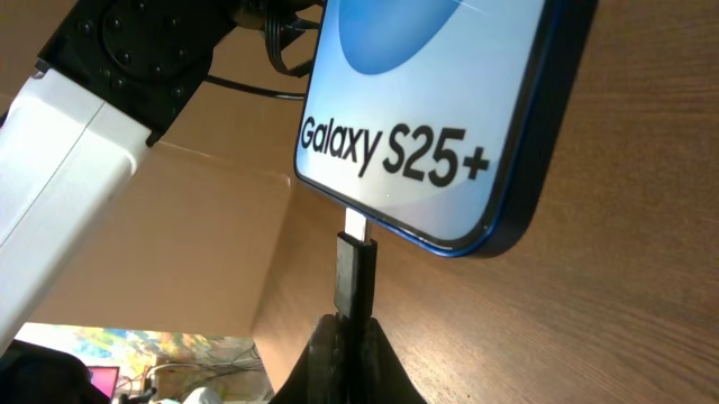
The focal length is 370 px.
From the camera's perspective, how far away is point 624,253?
0.840 feet

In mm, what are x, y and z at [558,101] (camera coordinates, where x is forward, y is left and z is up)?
(47, -26, 13)

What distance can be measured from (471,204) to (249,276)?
86.9 centimetres

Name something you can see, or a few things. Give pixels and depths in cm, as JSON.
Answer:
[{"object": "connector", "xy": [356, 275], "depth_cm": 8.5}]

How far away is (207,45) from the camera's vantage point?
0.183m

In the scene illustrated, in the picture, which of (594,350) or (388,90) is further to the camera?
(594,350)

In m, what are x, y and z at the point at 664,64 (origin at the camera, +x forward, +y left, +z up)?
(0.263, -0.225, 0.099)

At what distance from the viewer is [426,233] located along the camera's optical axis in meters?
0.057

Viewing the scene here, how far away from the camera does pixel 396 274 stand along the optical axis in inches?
18.30

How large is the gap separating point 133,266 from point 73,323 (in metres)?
0.159

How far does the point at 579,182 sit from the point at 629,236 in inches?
2.26

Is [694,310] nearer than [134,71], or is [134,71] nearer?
[134,71]

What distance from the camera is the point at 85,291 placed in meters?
0.721

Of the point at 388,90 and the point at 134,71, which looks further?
the point at 134,71

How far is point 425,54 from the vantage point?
6.3 cm

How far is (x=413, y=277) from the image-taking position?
1.424 ft

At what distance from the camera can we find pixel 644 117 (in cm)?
26.6

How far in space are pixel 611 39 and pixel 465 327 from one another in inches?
11.17
